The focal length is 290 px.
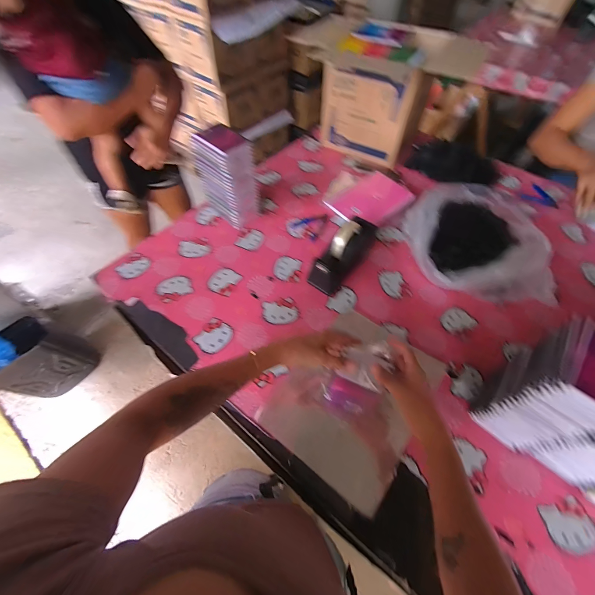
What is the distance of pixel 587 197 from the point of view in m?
0.774

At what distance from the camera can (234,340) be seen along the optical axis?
2.149 feet

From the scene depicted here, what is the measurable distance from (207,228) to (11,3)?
2.163 ft

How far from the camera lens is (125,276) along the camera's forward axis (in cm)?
74.9

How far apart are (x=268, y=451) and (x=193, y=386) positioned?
23.1cm

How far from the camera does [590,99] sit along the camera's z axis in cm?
89.2

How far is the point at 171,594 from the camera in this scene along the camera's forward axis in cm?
18.6

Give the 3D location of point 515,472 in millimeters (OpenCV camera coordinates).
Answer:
(395, 318, 524)

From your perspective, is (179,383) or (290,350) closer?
(179,383)

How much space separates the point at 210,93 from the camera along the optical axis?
6.160 ft

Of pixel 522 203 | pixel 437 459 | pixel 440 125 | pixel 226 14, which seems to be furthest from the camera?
pixel 440 125

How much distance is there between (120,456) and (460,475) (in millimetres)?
406

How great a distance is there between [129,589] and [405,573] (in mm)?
465

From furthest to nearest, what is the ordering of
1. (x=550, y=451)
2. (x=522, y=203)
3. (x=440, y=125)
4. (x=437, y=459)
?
1. (x=440, y=125)
2. (x=522, y=203)
3. (x=550, y=451)
4. (x=437, y=459)

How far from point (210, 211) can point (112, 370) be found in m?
1.050

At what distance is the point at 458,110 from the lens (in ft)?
7.415

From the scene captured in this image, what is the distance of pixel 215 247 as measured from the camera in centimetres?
79.9

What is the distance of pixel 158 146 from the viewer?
36.50 inches

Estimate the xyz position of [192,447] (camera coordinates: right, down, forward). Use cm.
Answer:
(-47.2, 67.4, 130.0)

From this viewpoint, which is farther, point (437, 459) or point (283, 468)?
point (283, 468)

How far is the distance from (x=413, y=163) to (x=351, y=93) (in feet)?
1.047

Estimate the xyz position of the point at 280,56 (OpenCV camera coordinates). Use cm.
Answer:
(-11.7, -166.9, 200.1)
